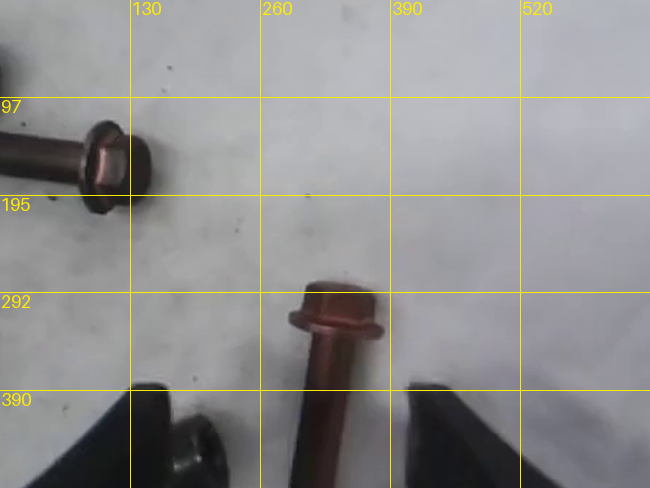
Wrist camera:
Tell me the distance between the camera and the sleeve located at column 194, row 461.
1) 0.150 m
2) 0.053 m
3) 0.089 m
1
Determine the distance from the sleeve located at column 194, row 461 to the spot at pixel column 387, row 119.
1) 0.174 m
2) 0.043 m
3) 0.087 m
3
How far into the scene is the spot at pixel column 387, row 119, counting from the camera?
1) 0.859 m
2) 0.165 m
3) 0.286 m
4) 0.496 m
2
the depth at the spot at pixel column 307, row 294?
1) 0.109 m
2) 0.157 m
2
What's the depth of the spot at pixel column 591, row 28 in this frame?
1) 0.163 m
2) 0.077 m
1
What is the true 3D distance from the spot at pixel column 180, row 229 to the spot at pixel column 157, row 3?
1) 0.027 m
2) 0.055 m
2
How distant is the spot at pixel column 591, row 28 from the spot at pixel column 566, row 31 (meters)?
0.005 m
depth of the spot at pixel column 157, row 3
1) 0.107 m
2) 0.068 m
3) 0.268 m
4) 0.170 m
4
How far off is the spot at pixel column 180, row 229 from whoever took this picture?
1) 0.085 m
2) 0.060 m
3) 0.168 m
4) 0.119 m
3
